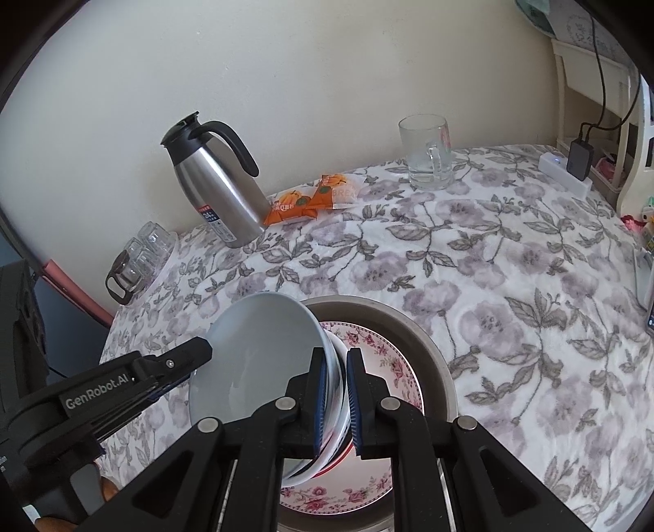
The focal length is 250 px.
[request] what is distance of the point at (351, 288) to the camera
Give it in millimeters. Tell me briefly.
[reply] The point at (351, 288) appears at a camera distance of 327 mm.
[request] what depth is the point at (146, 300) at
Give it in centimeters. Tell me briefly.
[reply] The point at (146, 300) sits 53.3 cm from the camera.
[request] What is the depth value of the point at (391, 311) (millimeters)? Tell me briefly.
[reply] The z-distance from the camera to the point at (391, 311) is 224 mm.
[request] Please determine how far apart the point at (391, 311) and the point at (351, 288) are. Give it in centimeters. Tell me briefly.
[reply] The Euclidean distance from the point at (391, 311) to the point at (351, 288) measures 10.9 cm.
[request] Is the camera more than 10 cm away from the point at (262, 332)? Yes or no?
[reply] yes
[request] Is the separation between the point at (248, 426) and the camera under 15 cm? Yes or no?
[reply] yes
